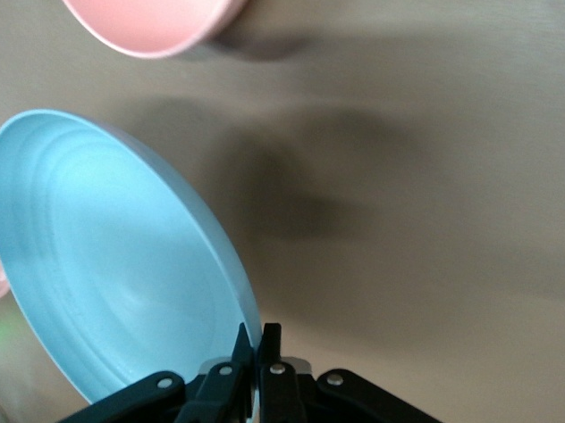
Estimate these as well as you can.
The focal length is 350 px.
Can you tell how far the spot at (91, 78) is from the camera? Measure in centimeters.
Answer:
29.0 centimeters
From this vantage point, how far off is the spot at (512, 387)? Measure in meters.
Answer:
0.247 meters
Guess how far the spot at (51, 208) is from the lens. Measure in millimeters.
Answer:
190 millimeters
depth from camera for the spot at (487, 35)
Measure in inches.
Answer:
6.9 inches
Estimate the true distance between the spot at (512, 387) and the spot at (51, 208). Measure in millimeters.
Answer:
327 millimeters
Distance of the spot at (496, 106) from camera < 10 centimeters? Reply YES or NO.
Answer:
NO
